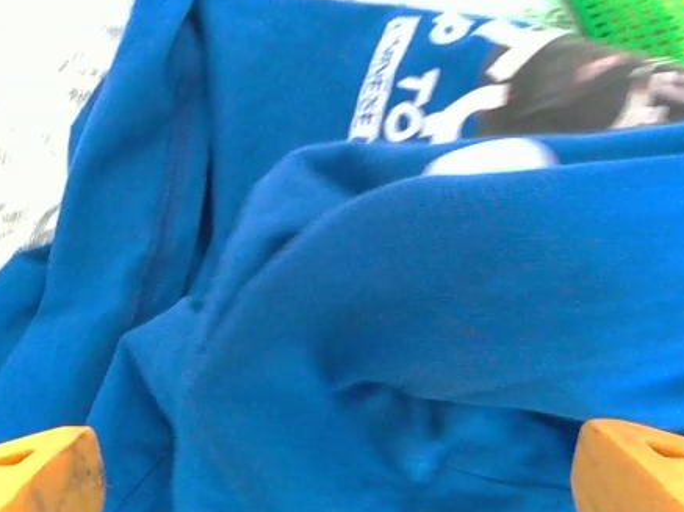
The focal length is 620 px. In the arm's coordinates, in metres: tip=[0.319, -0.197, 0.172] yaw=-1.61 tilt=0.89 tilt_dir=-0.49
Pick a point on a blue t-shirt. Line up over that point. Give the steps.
Blue t-shirt: at (337, 349)
Where the gripper would land: (250, 452)
Gap right in the picture ≈ 0.012 m
Gap up in the picture ≈ 0.019 m
Picture right, in the arm's axes = (cos(yaw), sin(yaw)) = (cos(-1.61), sin(-1.61)) = (-0.039, -0.999)
Picture up, in the arm's axes = (-sin(yaw), cos(yaw)) = (0.999, -0.039)
Move = gap right · picture right + gap up · picture up = 0.012 · (-0.039, -0.999) + 0.019 · (0.999, -0.039) = (0.019, -0.013) m
New position = tip + move = (0.319, -0.197) + (0.019, -0.013) = (0.338, -0.210) m
Distance to move = √(0.019² + (-0.013)²) = 0.023 m
Lined up already (within 0.02 m)? 0.023 ≥ 0.02, so no
